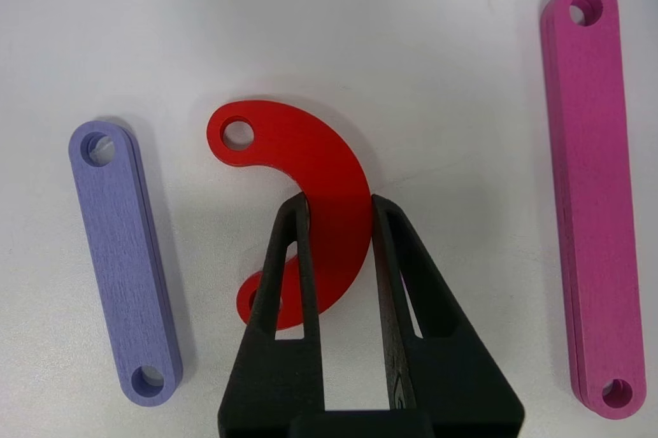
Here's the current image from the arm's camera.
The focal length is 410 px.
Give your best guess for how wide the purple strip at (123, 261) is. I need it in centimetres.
2.0
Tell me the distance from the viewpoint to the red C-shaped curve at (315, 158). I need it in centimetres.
11.5
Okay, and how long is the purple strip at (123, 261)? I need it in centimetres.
8.8
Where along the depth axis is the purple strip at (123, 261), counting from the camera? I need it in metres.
0.123
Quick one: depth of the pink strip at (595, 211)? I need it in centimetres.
11.9
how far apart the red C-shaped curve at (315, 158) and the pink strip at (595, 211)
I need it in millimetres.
83
